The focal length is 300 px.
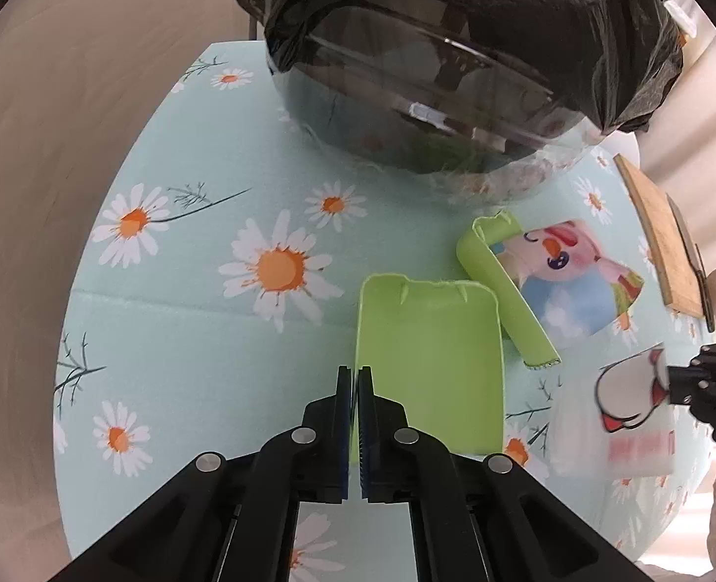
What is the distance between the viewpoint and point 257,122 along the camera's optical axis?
7.62 inches

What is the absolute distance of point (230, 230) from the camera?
161 millimetres

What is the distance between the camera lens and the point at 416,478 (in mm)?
64

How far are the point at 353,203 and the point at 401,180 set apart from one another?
3.5 centimetres

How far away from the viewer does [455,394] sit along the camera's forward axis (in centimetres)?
13.0

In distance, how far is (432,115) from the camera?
0.377ft

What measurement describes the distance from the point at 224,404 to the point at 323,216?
0.117 m

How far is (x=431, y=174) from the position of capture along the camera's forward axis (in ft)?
0.542

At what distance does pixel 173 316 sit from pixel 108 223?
0.088m

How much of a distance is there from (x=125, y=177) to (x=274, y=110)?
0.124m

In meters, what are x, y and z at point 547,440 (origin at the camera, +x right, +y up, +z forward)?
(0.126, -0.097, 0.154)

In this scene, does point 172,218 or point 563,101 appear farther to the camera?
point 172,218

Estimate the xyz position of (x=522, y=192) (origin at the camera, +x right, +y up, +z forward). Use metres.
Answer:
(0.111, 0.067, 0.176)

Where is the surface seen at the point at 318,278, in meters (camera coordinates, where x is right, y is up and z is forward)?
(-0.021, 0.006, 0.161)

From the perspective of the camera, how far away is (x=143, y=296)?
138mm

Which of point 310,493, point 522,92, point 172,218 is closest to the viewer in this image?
point 310,493

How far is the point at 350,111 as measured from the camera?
13.1cm

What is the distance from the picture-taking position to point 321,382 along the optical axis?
0.471 ft

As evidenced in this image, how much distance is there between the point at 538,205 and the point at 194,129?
0.935 ft

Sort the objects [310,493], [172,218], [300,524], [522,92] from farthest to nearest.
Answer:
[172,218]
[300,524]
[522,92]
[310,493]

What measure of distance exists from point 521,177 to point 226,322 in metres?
0.185

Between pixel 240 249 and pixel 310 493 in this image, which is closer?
pixel 310 493

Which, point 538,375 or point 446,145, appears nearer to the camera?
point 446,145
